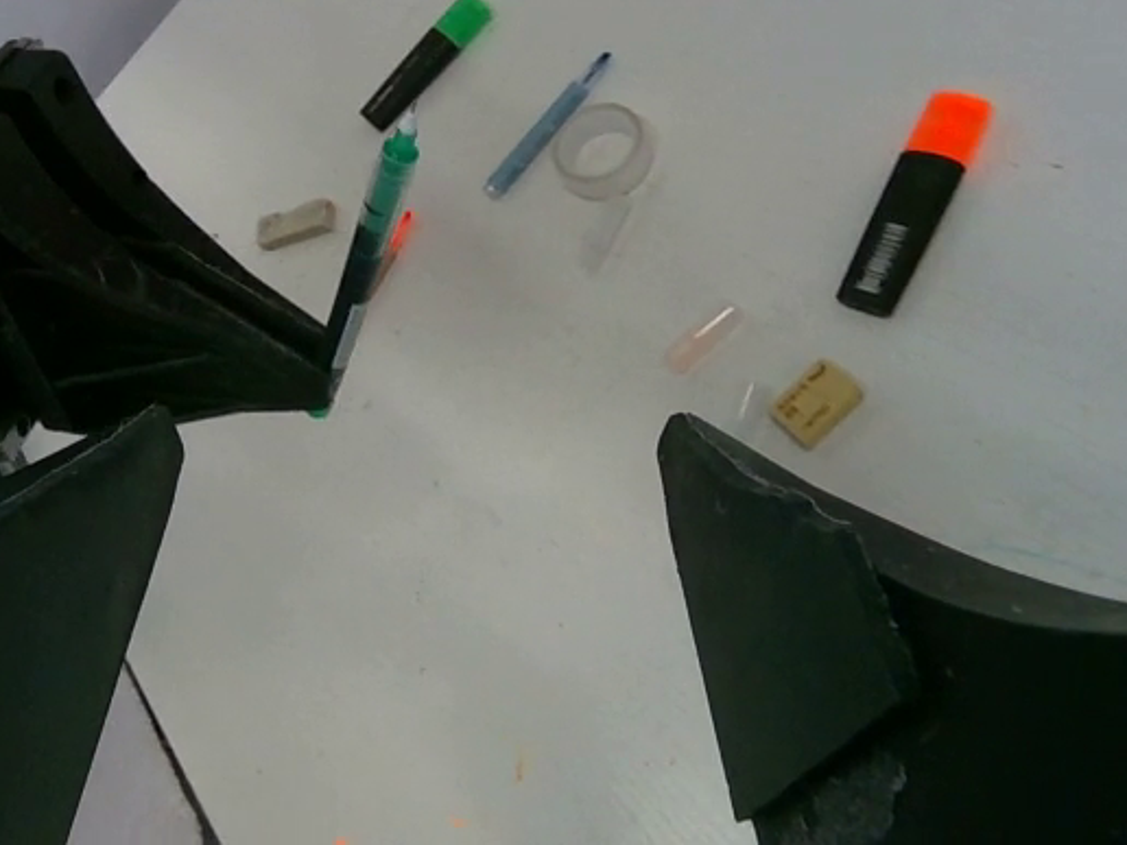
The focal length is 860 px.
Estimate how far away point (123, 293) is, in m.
0.23
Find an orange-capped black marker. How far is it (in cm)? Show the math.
Location: (922, 184)
Opposite edges: (861, 308), (967, 95)
Apparent size = sqrt((967 - 861)**2 + (308 - 95)**2) = 238 px
True size ~ 10.7 cm
Distance = focal length * true size / apparent size = 860 * 10.7 / 238 = 38.7 cm
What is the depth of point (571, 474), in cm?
40.8
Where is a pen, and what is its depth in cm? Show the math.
Location: (577, 90)
Opposite edges: (488, 196), (610, 53)
Apparent size = sqrt((610 - 488)**2 + (196 - 53)**2) = 188 px
True size ~ 10.8 cm
Distance = focal length * true size / apparent size = 860 * 10.8 / 188 = 49.4 cm
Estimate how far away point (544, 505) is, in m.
0.41
